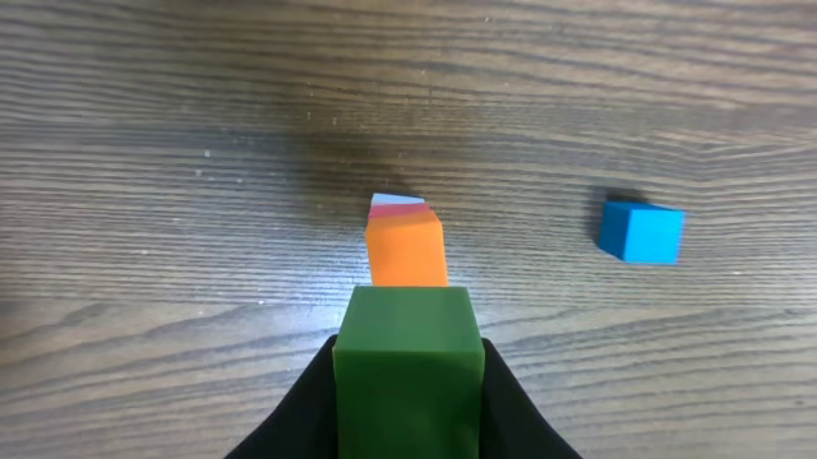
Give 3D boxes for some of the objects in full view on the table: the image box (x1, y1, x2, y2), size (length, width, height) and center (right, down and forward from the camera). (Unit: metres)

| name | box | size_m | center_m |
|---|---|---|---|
| blue cube | [599, 201, 686, 264] | [0.030, 0.027, 0.027] | [0.115, 0.000, 0.212] |

